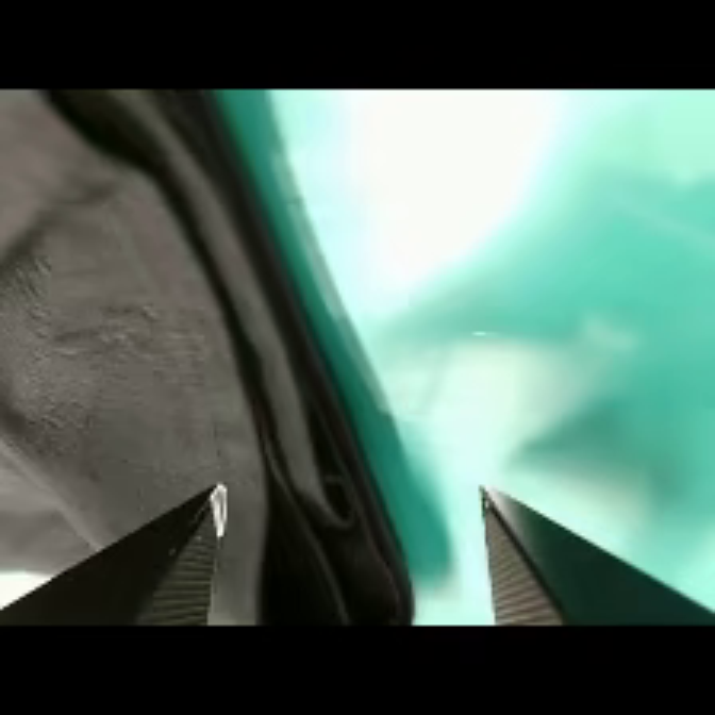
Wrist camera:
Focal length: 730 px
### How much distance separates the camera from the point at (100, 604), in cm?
about 10.7 cm

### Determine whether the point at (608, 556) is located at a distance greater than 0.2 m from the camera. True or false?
false

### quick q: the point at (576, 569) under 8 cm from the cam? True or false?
false

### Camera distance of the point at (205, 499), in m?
about 0.154 m

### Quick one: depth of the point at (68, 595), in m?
about 0.110 m

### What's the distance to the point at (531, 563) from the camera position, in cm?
about 14.2 cm

